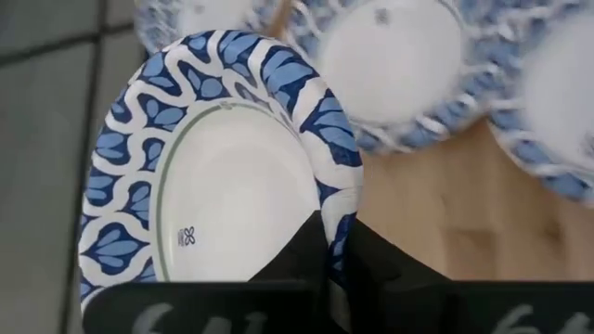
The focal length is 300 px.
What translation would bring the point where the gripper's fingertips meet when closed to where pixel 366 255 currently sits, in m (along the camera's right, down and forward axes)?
(0.005, 0.001, -0.040)

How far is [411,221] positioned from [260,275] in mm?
217

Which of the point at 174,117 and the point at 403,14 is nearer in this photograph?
the point at 174,117

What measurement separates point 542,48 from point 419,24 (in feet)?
0.316

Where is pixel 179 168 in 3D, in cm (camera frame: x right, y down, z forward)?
(-6.7, -0.1, 16.8)

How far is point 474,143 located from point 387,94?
0.271 ft

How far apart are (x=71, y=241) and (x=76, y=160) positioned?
0.447 m

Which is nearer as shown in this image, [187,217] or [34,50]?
[187,217]

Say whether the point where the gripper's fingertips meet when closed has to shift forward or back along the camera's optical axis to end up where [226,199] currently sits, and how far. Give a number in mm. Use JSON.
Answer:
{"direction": "forward", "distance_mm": 43}

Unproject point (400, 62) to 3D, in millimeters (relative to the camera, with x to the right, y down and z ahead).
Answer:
(91, -97, 270)

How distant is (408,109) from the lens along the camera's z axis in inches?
10.09

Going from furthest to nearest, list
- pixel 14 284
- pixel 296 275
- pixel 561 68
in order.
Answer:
pixel 14 284, pixel 561 68, pixel 296 275

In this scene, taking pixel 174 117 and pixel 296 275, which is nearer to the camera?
pixel 296 275

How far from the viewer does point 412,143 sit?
24.6 cm

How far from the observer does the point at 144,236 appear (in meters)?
0.165

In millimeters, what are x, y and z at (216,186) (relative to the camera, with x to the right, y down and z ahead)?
(-43, 9, 156)

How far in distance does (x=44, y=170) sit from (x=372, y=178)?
2195 mm

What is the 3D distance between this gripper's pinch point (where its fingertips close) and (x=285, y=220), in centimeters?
2.8

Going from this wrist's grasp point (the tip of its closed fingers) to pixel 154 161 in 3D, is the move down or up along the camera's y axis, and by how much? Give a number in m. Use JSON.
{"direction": "up", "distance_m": 0.024}

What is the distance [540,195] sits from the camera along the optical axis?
0.224 meters

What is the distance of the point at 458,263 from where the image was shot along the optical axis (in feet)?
0.772

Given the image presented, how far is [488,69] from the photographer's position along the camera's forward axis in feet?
0.756

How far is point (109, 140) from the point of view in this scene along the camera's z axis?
155mm

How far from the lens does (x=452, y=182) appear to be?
0.246 meters

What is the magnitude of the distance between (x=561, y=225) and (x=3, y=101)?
2958 millimetres

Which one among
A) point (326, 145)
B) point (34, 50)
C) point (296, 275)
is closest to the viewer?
point (296, 275)

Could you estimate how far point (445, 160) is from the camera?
25.0 cm
